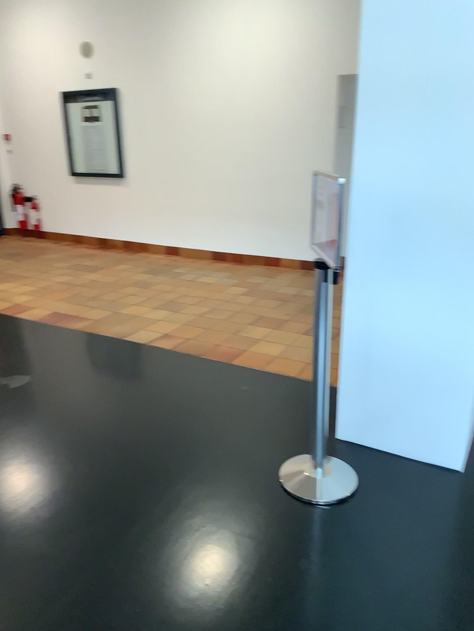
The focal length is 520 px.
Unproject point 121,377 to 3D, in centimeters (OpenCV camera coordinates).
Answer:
(-76, 45, 347)

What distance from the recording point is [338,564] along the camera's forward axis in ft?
6.34

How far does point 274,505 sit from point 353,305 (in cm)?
98

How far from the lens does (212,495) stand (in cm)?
232

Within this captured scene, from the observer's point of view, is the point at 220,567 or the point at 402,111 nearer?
the point at 220,567

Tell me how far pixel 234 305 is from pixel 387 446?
8.24 ft

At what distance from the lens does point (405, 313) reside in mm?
2381

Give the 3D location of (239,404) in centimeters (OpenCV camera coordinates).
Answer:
(2, 57, 311)

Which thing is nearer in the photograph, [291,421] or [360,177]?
[360,177]

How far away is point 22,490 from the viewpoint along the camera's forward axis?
2.35 meters

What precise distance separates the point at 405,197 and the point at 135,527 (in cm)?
177

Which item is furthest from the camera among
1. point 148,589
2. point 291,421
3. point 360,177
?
point 291,421

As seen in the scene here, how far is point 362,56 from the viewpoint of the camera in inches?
86.3

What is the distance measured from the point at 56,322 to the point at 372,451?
2.91 m

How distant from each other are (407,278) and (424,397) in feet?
1.87

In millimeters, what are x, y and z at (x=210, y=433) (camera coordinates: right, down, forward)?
(-140, 671, 2805)

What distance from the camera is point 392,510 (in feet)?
7.27

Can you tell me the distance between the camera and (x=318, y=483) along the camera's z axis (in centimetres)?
230

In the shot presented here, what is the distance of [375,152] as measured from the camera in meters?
2.25

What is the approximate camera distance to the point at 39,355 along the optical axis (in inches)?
150

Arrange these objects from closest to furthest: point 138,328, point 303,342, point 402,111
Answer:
point 402,111 < point 303,342 < point 138,328

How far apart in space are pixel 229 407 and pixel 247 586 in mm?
1312

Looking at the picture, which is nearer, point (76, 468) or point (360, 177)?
point (360, 177)
